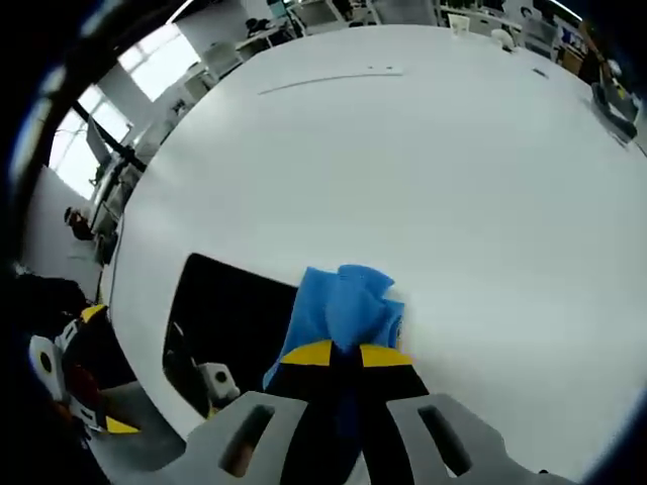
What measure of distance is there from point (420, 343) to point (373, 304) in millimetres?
51

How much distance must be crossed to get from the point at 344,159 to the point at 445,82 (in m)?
0.227

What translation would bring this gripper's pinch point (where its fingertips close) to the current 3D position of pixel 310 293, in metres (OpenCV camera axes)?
(-0.027, -0.026, 0.002)

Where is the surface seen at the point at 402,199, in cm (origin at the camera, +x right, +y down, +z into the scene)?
(5.5, -3.8, 16.4)

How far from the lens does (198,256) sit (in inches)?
7.74

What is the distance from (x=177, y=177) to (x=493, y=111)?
52.6 cm

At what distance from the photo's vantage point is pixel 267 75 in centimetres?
39.8

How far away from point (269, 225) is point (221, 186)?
11.5 centimetres

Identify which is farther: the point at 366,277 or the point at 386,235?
the point at 386,235

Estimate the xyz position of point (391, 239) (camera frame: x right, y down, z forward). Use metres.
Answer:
(0.042, -0.005, 0.154)

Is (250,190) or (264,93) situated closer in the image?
(250,190)

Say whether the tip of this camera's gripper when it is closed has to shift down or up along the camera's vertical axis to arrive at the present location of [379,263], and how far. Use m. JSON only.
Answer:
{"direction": "up", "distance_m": 0.043}

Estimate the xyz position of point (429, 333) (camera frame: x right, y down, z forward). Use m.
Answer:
(0.062, 0.058, 0.123)

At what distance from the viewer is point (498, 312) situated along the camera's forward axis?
0.112m

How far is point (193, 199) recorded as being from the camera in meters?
0.252

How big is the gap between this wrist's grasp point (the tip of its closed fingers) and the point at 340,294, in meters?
0.036

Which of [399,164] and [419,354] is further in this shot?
[399,164]

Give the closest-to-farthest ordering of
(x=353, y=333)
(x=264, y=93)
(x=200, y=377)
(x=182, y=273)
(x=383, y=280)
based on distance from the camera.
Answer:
(x=353, y=333)
(x=383, y=280)
(x=200, y=377)
(x=182, y=273)
(x=264, y=93)

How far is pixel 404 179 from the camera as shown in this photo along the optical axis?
0.559 ft

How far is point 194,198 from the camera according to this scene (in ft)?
0.826

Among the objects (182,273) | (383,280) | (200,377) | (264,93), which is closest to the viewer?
(383,280)

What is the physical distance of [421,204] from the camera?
0.518 feet

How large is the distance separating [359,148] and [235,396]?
0.852 feet

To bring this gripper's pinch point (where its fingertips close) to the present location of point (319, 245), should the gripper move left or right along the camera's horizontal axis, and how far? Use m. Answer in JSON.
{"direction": "left", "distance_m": 0.023}

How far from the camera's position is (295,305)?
0.131 m

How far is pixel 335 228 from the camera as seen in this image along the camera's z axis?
17.0cm

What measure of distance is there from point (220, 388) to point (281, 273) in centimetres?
12.3
